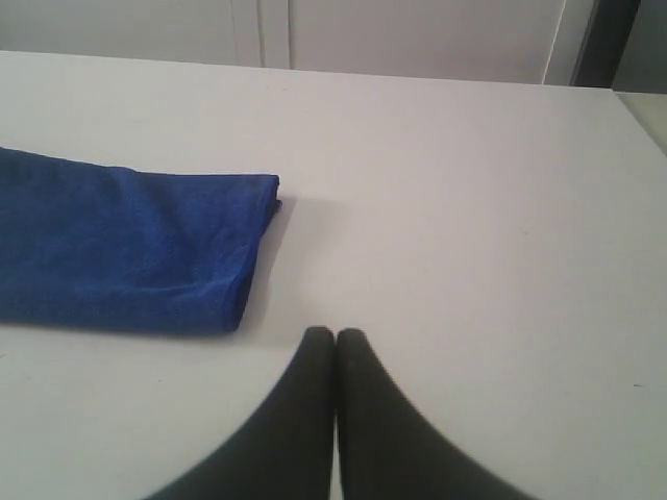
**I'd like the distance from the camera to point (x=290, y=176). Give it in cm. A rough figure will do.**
About 49cm from the camera.

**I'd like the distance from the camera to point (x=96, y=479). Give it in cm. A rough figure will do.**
About 26cm from the camera.

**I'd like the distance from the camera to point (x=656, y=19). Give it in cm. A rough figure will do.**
About 77cm from the camera.

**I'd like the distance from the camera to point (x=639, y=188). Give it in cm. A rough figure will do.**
About 48cm from the camera.

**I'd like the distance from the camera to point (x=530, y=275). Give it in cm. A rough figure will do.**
About 38cm from the camera.

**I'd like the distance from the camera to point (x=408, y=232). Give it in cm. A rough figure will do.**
About 42cm from the camera.

